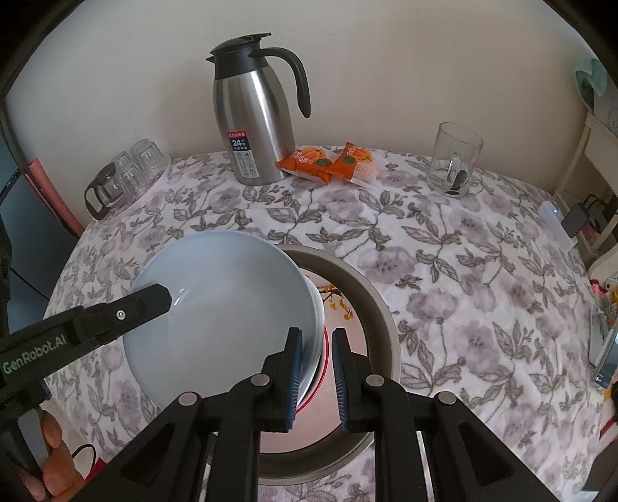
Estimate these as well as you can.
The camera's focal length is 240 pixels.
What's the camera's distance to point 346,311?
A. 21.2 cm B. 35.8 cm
A
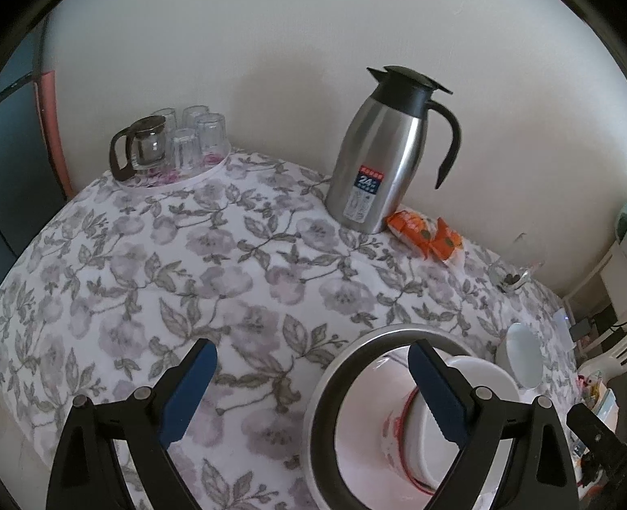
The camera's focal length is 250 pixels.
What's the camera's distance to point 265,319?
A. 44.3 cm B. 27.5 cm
B
